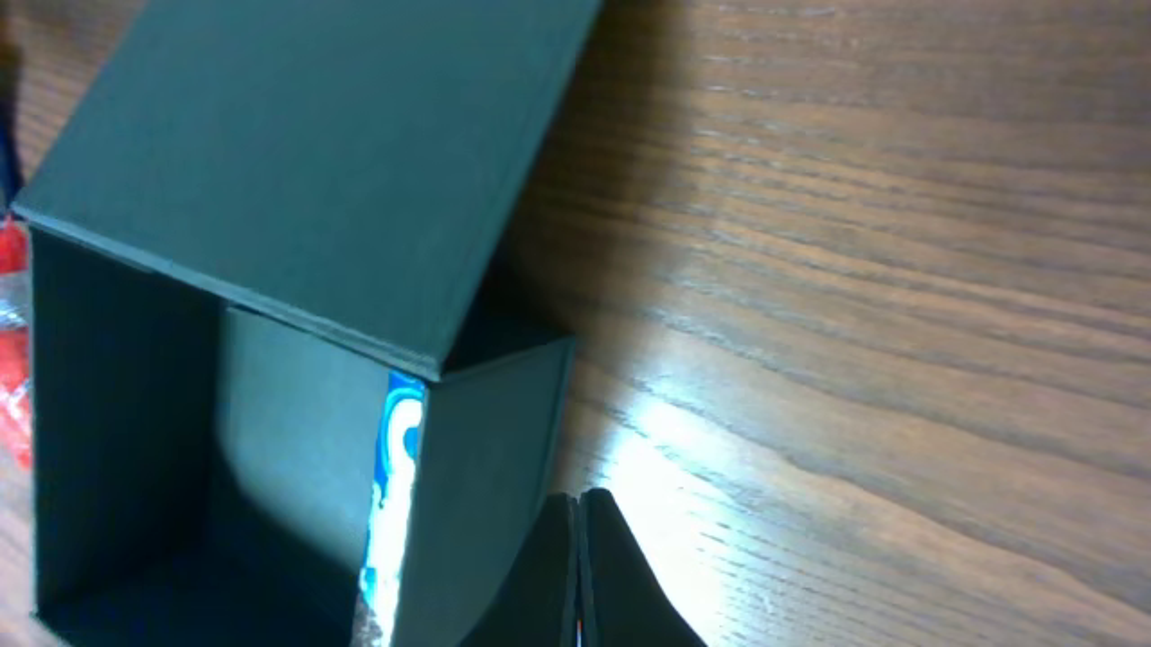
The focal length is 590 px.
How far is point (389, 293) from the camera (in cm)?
15.5
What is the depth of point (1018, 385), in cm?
15.7
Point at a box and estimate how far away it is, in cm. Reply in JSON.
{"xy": [265, 200], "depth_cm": 18.0}
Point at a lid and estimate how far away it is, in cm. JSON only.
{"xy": [290, 160], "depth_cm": 18.2}
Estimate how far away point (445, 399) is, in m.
0.160
